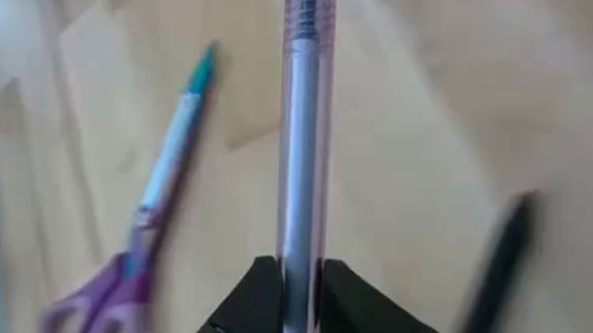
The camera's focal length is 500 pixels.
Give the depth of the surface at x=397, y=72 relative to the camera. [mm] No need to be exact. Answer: 205
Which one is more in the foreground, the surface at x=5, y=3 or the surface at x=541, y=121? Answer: surface at x=541, y=121
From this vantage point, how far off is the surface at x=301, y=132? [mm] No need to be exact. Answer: 100
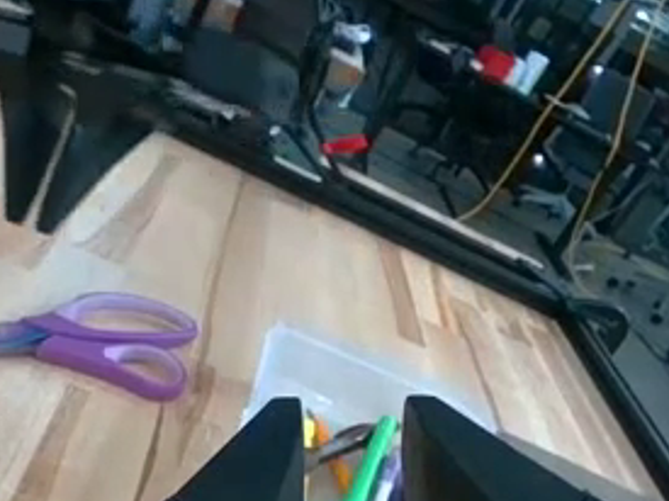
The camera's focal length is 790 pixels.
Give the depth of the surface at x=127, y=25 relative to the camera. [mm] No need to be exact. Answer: 333
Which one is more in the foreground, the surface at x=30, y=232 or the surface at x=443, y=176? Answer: surface at x=30, y=232
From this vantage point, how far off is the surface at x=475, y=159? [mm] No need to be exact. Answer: 3872
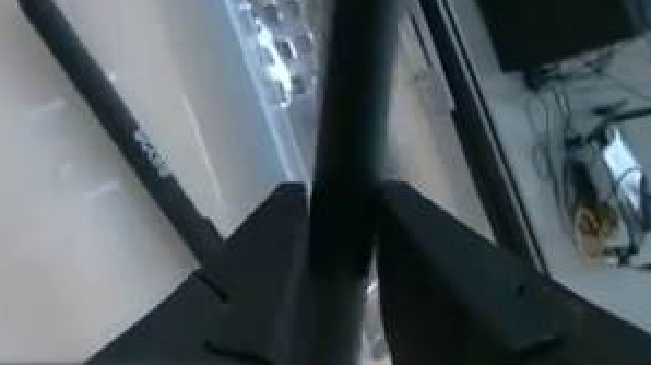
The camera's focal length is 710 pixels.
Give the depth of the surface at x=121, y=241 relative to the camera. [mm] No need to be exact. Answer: 230
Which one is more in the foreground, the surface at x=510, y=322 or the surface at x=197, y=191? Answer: surface at x=510, y=322
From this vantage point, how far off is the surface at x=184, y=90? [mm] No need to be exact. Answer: 258
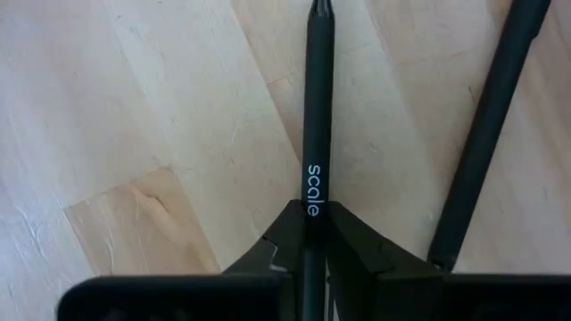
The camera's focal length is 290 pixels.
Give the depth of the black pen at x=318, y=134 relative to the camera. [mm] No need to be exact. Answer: 101
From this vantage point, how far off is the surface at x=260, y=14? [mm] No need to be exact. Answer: 105
